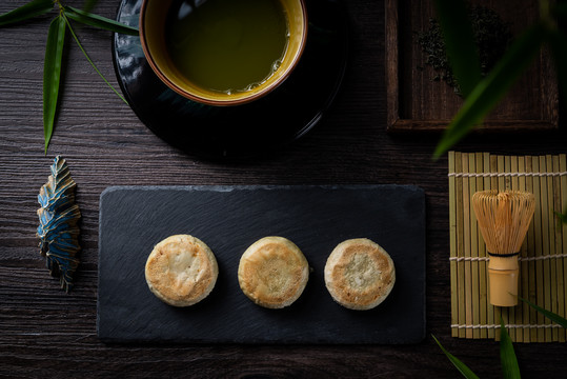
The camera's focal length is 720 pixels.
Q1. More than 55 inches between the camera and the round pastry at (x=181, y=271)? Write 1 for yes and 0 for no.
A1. 0

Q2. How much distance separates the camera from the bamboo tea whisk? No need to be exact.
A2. about 25 inches

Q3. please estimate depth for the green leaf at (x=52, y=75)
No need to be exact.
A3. about 26 inches

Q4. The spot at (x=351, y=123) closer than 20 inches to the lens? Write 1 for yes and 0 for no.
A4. 0

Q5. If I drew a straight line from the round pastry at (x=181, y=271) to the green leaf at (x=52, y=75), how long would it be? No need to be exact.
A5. about 9 inches

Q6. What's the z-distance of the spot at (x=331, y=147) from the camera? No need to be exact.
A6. about 26 inches

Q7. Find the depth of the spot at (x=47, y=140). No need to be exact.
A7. about 26 inches

